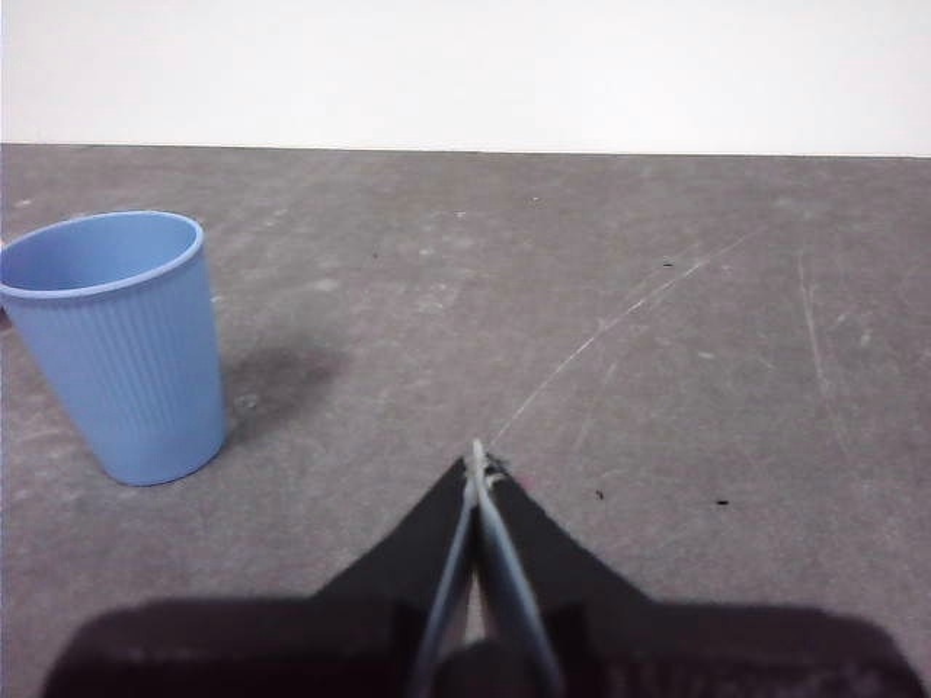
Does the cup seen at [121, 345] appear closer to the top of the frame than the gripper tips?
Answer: Yes.
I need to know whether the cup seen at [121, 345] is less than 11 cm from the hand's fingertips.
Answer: No.
